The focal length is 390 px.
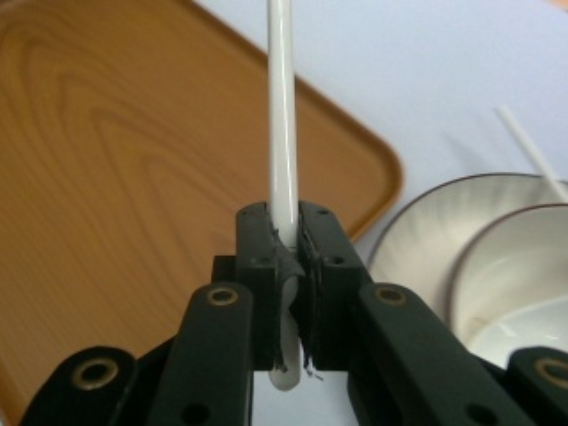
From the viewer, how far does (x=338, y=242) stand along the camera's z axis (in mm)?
87

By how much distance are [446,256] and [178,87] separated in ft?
0.723

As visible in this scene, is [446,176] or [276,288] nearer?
[276,288]

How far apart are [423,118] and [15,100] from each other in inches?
12.12

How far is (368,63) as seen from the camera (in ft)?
1.020

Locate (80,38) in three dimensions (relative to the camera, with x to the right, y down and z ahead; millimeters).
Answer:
(-172, -148, 310)

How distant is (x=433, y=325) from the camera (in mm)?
65

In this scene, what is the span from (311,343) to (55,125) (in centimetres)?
27.1

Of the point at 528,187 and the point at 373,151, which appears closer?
the point at 528,187

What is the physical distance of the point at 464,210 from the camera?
23.3 cm

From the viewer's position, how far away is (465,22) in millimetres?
335

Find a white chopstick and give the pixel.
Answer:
(283,114)

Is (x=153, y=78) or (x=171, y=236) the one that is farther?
(x=153, y=78)

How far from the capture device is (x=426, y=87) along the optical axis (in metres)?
0.301

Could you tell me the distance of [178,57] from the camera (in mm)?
303

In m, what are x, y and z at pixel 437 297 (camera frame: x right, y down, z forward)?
(0.086, 0.048, 0.226)

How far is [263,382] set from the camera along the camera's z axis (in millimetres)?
204

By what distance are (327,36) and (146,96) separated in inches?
6.15
